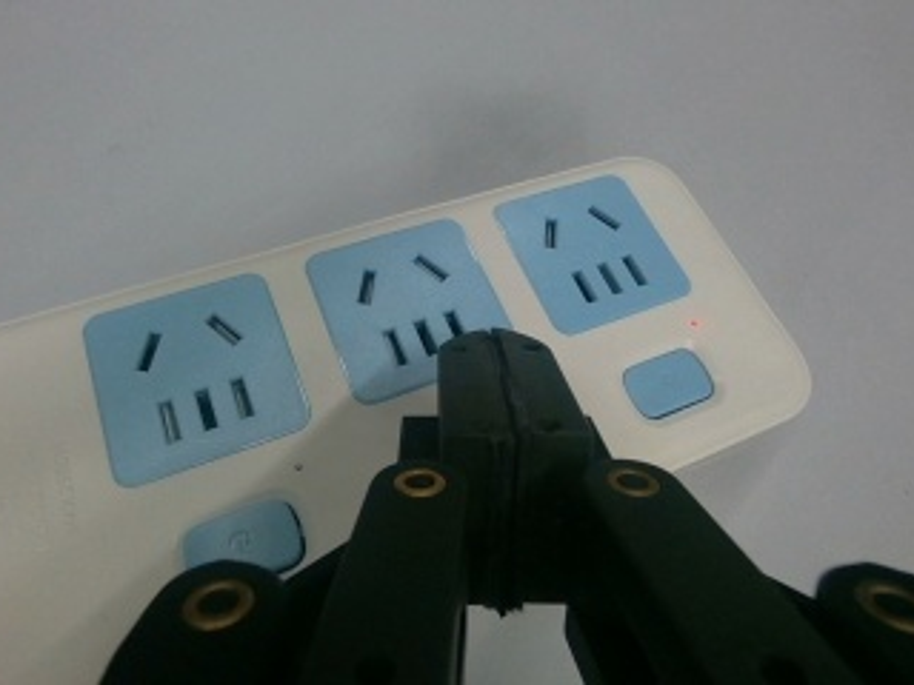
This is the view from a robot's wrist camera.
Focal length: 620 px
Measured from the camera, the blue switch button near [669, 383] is 12 centimetres away.
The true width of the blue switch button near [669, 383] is 1 centimetre.
